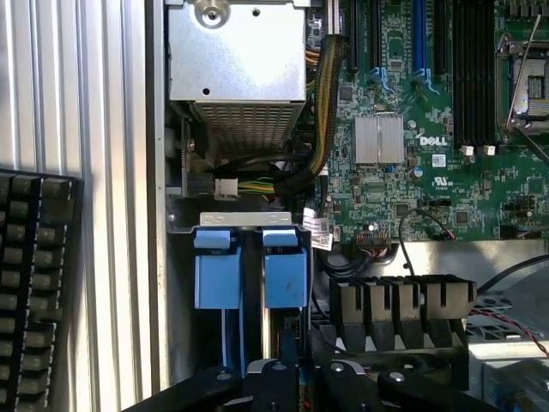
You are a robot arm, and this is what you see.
the depth at the white plug at pixel [225, 187], in mm? Roughly is fine. Don't use digits. Two hundred thirteen millimetres.
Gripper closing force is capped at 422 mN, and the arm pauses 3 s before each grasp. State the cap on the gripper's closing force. 422 mN
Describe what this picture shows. An opened Dell computer seen from above, with a metal power supply, a green motherboard, blue drive brackets and bundled cables, and a black keyboard off to the left.
Of the spot at pixel [42, 49] and the spot at pixel [477, 354], which lies nearer to the camera? The spot at pixel [477, 354].
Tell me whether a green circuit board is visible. Yes, it is.
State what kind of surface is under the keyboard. The keyboard is on a ridged, silvery metal-like surface.
